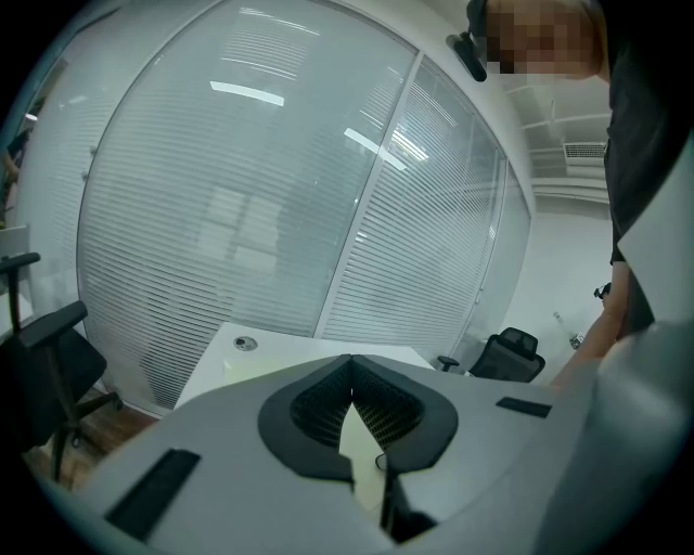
**Question:** What depth does the camera see the spot at [426, 261] at? Roughly is fine.
**Answer:** 700 millimetres

**Question:** Am I right that the spot at [441, 159] is closer to the camera than the spot at [232, 377], or not?
**Answer:** No

**Question:** camera to the spot at [461, 188] distance pls
Roughly is fine.
**Answer:** 696 millimetres

**Question:** Estimate depth: the spot at [427, 235]. Roughly is fine.
**Answer:** 668 millimetres

**Question:** From the camera's point of view, which is nearer: the spot at [346, 258] or the spot at [464, 339]?
**Answer:** The spot at [346, 258]

**Question:** The spot at [441, 159] from the spot at [464, 339], distance? Roughly is fine.
**Answer:** 1221 millimetres

**Question:** how far is the spot at [461, 188] from the spot at [427, 235] in real life
Roughly is fine.
**Answer:** 375 millimetres

